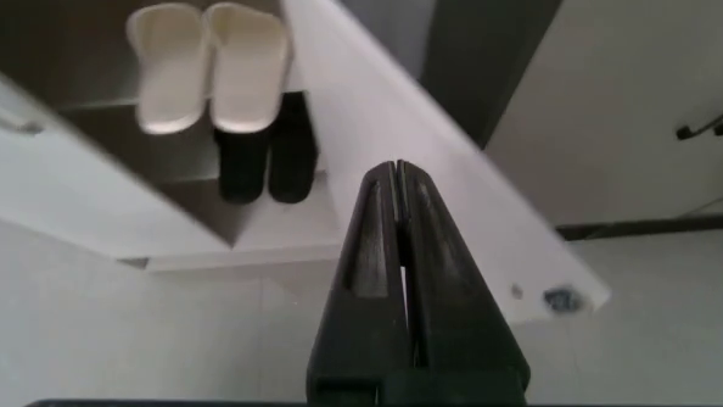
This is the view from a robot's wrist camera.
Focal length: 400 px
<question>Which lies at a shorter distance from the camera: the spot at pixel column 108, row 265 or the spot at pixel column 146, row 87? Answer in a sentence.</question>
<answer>Of the spot at pixel column 108, row 265 and the spot at pixel column 146, row 87, the one in front from the camera's view is the spot at pixel column 146, row 87.</answer>
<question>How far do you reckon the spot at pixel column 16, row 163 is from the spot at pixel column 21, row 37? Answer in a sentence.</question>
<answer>The estimated distance from the spot at pixel column 21, row 37 to the spot at pixel column 16, row 163 is 0.166 m.</answer>
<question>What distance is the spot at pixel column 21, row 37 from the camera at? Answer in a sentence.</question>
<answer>Measured from the camera, the spot at pixel column 21, row 37 is 0.509 m away.</answer>
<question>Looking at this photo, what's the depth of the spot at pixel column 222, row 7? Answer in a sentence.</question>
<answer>In camera coordinates, the spot at pixel column 222, row 7 has a depth of 0.478 m.</answer>
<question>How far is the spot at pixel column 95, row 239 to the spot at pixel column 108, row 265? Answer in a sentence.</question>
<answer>The actual distance between the spot at pixel column 95, row 239 and the spot at pixel column 108, row 265 is close to 0.294 m.</answer>
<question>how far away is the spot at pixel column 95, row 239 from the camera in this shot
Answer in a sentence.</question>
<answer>In camera coordinates, the spot at pixel column 95, row 239 has a depth of 0.808 m.</answer>
